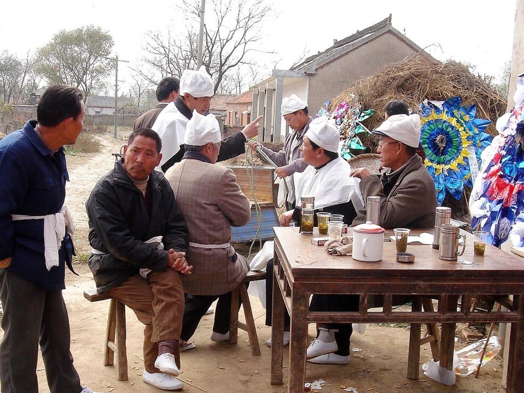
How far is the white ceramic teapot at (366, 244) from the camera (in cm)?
267.0
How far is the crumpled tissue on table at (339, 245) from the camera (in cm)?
290.8
